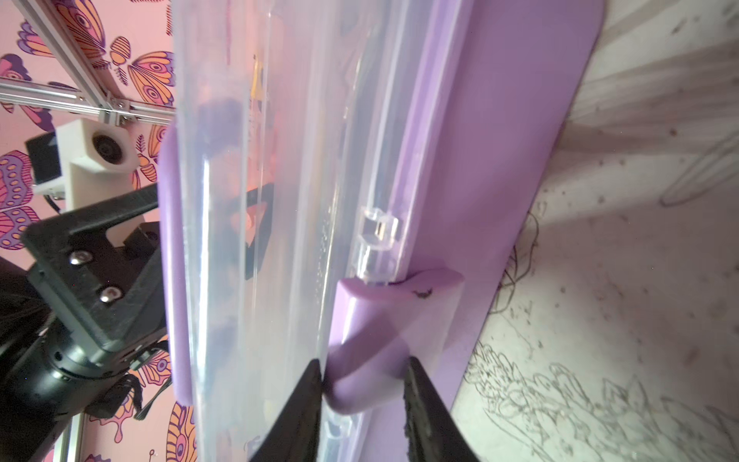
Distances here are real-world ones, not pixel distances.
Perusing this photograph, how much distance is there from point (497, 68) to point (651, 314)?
0.085 metres

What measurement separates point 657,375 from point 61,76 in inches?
33.80

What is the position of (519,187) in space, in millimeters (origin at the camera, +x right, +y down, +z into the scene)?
(64, -15, 106)

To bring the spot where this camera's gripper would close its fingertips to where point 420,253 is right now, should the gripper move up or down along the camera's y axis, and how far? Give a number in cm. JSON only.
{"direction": "up", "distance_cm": 4.2}

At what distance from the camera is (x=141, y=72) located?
53.8cm

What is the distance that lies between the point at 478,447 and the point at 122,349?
18.2cm

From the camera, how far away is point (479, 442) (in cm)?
13.5

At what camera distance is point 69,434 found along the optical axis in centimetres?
47.3

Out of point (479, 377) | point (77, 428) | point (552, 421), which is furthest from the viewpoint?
point (77, 428)

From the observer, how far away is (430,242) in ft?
0.306

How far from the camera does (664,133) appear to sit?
0.078 metres

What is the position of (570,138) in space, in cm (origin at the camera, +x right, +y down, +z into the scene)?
(8.1, -3.2, 10.0)

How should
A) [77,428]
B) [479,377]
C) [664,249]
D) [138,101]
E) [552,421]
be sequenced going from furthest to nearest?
1. [138,101]
2. [77,428]
3. [479,377]
4. [552,421]
5. [664,249]

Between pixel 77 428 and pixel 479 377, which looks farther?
pixel 77 428

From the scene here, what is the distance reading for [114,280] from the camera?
12.5 centimetres

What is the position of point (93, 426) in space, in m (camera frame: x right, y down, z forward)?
(-0.519, 0.358, 0.498)

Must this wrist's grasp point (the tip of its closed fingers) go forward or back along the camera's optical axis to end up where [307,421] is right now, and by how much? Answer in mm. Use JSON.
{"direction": "back", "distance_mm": 25}

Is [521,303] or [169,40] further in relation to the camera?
[169,40]

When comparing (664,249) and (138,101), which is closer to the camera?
(664,249)

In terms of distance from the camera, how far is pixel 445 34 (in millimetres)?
63

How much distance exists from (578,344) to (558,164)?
2.54 inches

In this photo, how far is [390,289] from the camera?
83 millimetres

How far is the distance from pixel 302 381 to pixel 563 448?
10.5cm

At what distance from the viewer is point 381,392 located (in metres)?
0.088

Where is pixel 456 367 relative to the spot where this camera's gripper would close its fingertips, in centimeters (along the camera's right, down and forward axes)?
(4.9, 1.8, 4.2)

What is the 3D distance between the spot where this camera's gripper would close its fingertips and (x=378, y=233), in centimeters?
5.1

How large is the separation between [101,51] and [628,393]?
78.6cm
